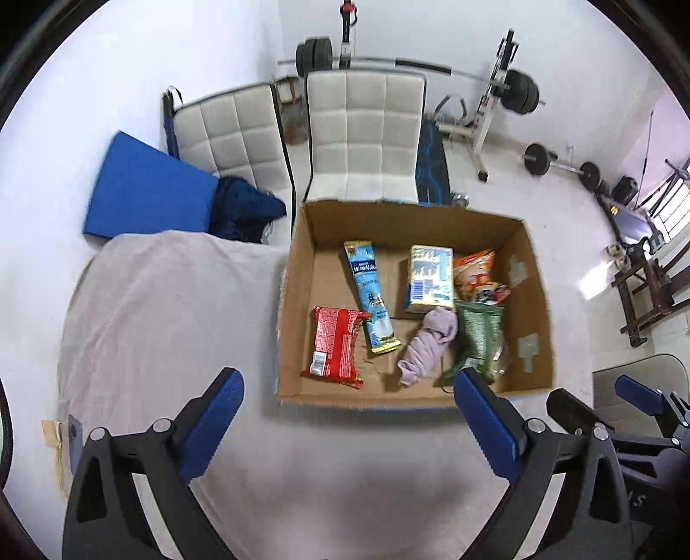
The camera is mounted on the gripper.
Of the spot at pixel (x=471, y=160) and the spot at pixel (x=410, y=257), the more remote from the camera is the spot at pixel (x=471, y=160).
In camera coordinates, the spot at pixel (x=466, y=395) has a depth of 104 mm.
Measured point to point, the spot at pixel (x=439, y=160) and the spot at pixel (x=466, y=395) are 1593 mm apart.
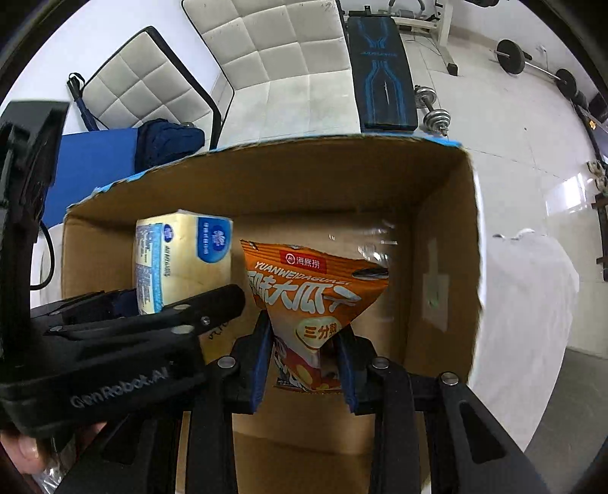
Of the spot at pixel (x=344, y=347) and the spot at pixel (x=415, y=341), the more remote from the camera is the spot at pixel (x=415, y=341).
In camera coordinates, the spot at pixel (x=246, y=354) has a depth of 84 mm.
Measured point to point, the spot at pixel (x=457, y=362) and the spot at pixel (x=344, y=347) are 54 mm apart.
